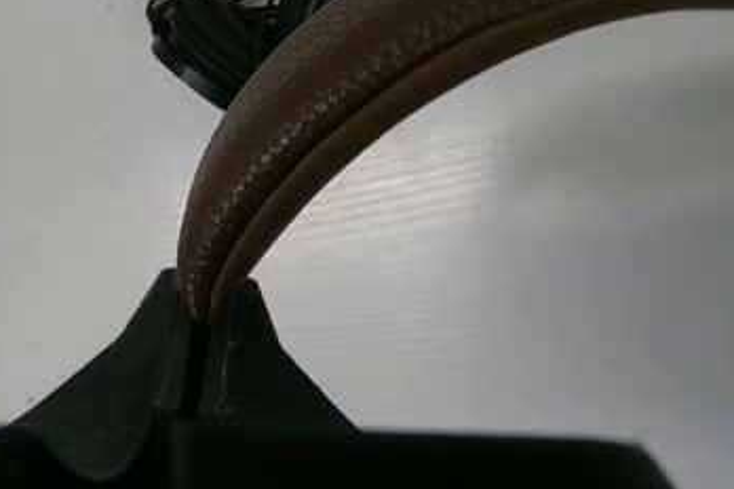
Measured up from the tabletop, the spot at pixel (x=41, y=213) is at zero centimetres.
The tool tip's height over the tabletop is twenty-five centimetres.
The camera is thirty-nine centimetres above the tabletop.
